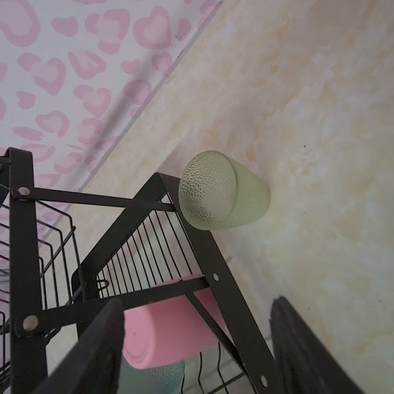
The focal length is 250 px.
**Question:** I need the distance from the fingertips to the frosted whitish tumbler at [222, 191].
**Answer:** Around 15.9 cm

